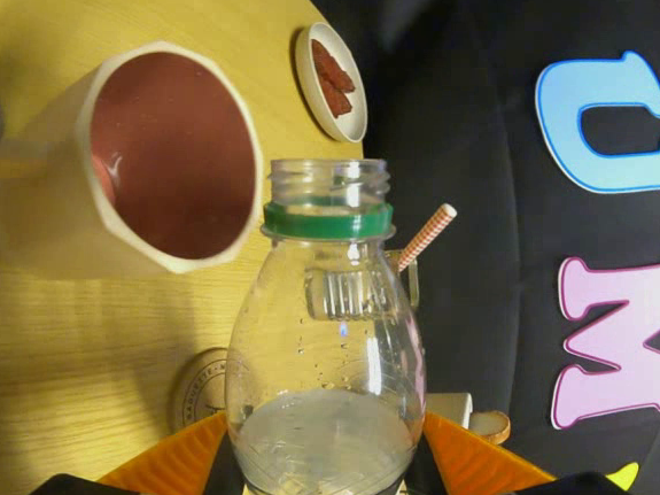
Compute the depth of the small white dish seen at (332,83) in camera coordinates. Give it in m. 0.474 meters
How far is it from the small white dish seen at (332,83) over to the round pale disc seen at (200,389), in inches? 17.8 inches
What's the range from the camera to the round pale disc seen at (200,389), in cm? 24.9 centimeters
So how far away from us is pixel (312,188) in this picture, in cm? 8.6 centimeters
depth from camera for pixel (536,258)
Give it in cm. 51.8 centimeters
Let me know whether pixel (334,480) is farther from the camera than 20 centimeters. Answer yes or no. No
